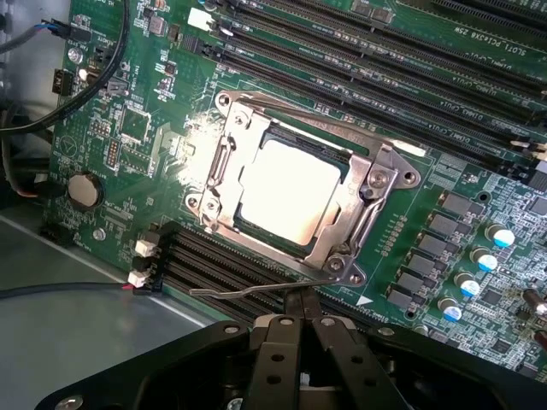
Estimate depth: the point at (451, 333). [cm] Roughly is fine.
Looks like 16 centimetres.

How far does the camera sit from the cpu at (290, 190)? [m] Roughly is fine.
0.16 metres from the camera.

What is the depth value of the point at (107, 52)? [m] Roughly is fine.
0.16 metres, roughly.

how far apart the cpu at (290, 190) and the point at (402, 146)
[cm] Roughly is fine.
Around 5 centimetres.

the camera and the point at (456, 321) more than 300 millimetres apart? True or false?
False.

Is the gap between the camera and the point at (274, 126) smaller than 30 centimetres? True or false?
True.

